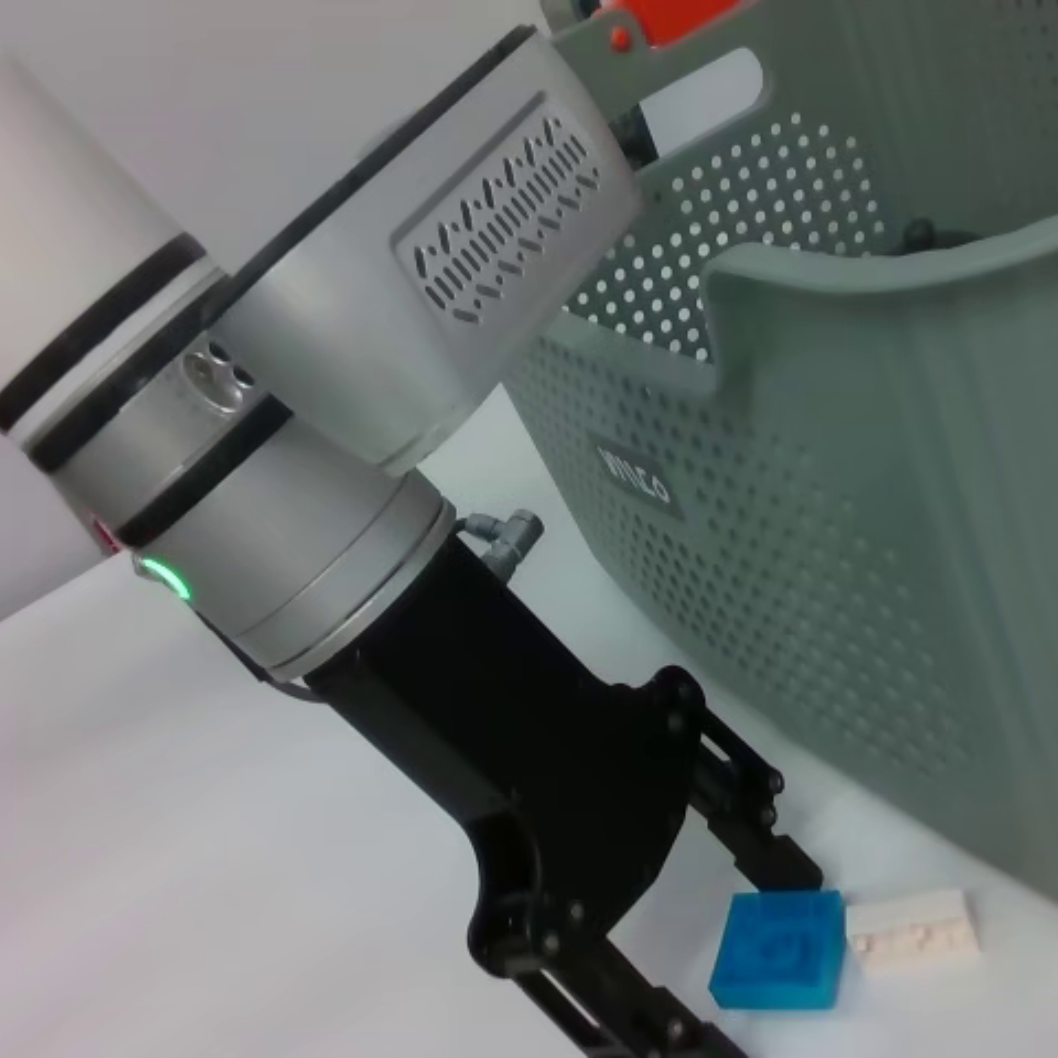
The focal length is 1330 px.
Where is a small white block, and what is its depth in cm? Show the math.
Location: (915, 926)
Edges: (849, 941), (976, 921)
Size in pixels = sqrt((976 - 849)**2 + (941 - 921)**2) = 129 px
Physical size ~ 3.3 cm
Distance = focal length * physical size / size in pixels = 1330 * 3.3 / 129 = 34.0 cm
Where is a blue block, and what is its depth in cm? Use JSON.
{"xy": [779, 953], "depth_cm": 35.6}
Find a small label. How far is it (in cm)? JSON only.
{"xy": [631, 470], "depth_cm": 39.8}
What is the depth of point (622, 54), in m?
0.533
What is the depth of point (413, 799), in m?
0.486
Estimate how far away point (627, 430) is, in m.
0.379
